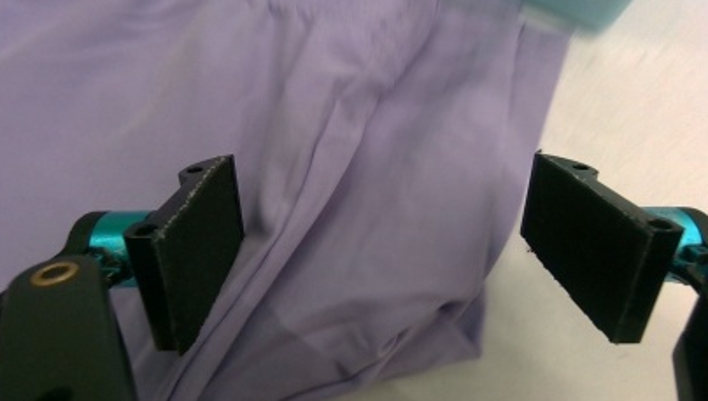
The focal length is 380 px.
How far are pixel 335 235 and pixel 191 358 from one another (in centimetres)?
4.5

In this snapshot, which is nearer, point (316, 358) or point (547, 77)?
point (316, 358)

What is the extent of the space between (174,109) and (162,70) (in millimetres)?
18

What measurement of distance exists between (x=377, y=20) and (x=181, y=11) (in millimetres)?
75

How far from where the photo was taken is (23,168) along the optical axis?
4.29 inches

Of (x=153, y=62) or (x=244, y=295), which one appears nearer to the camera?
(x=244, y=295)

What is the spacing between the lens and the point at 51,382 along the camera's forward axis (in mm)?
44

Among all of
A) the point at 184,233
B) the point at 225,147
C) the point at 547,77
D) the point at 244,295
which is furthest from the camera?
the point at 547,77

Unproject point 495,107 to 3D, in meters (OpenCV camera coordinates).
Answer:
(0.044, -0.029, 0.119)

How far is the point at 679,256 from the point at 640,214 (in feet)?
0.04

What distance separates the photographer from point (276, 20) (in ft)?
0.47

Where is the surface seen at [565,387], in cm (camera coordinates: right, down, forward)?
(5.4, 4.8, 9.8)

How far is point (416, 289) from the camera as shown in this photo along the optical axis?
0.310ft

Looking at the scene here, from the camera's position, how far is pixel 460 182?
0.10 meters

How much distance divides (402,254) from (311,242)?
0.94 inches

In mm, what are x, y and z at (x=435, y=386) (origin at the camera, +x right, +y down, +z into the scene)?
(21, 47, 97)

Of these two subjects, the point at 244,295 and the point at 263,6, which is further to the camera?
the point at 263,6

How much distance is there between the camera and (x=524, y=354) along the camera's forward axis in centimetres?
10.1

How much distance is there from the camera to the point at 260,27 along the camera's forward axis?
5.63 inches

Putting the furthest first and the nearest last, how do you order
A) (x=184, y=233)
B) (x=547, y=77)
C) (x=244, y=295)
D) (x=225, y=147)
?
(x=547, y=77) > (x=225, y=147) > (x=244, y=295) > (x=184, y=233)

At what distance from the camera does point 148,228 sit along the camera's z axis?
0.222 ft

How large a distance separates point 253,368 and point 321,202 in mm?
44

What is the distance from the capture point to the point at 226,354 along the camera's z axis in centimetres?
8.9
